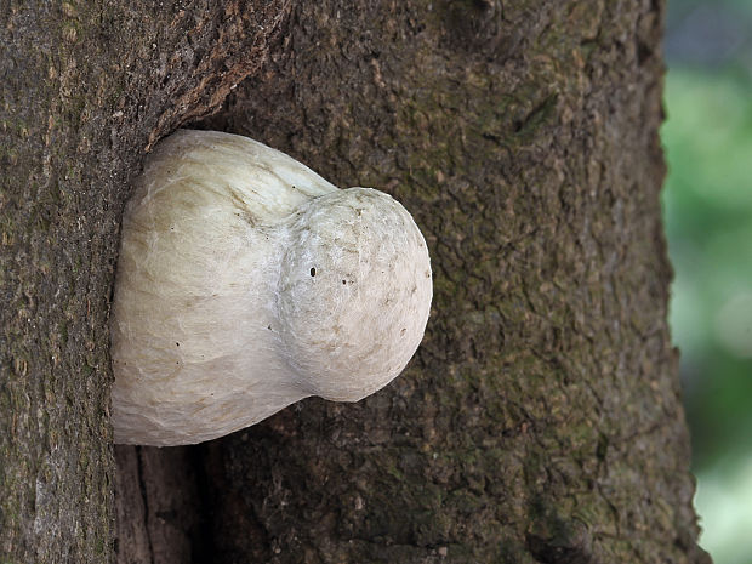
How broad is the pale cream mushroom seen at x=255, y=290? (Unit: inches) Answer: Probably around 3.5 in.
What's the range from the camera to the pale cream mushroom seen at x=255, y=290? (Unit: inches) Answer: About 15.1 in.
